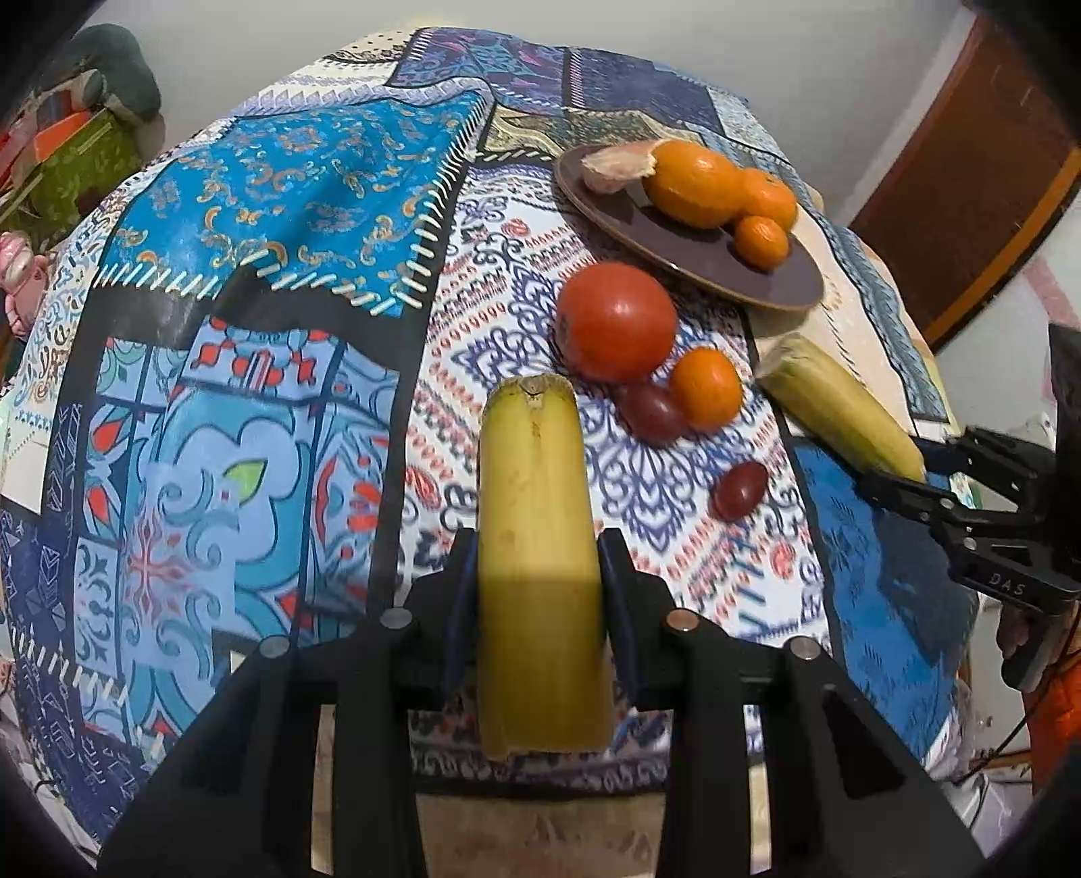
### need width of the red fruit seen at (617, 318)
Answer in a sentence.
I'd say 0.046 meters.

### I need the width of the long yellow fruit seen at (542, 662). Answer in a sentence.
My estimate is 0.031 meters.

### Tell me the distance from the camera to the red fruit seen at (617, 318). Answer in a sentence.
That's 0.141 meters.

